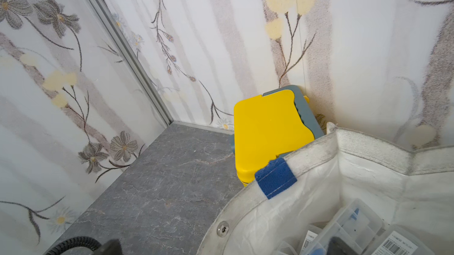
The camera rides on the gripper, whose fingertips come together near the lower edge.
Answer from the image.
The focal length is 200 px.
In this image, how far are the gripper's fingertips from the canvas bag at (x=435, y=191)? Approximately 0.225 m
